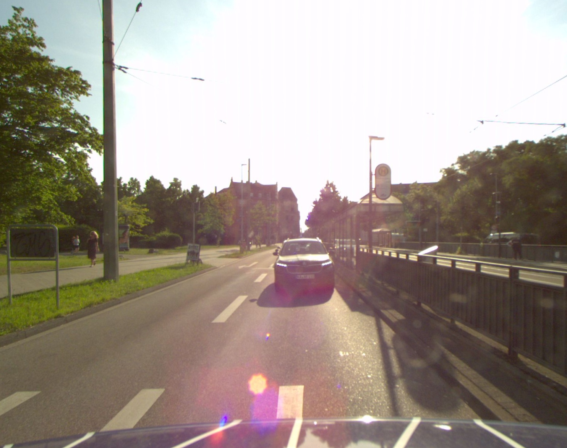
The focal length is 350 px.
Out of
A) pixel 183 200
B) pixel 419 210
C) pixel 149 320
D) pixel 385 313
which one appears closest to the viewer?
pixel 385 313

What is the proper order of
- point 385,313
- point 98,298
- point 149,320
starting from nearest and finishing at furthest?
point 385,313 → point 149,320 → point 98,298

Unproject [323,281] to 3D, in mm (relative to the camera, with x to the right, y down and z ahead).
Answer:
(1173, 1657, 9807)

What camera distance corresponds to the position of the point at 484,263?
2043cm

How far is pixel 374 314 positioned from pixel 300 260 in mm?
3814

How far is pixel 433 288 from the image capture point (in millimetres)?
5433

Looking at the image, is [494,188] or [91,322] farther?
[494,188]

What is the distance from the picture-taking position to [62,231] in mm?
34912

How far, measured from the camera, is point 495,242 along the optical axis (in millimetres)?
26343

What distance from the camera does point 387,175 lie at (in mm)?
11195

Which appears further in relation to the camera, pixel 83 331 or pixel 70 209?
pixel 70 209

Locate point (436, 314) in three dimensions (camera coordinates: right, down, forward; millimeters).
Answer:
(2458, 1440, 5353)

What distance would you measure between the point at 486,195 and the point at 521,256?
2327 cm

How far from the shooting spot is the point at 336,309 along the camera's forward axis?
7.81 m

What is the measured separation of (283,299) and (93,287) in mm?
5935

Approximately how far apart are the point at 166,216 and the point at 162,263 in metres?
48.4

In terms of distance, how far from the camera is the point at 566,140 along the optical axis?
2988cm

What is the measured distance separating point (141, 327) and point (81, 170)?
455 inches

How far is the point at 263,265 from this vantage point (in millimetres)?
21155

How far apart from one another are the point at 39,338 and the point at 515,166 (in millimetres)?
36364

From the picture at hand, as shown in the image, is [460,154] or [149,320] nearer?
[149,320]

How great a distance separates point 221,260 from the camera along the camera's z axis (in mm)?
25284

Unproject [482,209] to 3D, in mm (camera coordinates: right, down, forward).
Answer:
(24037, -1654, 40725)
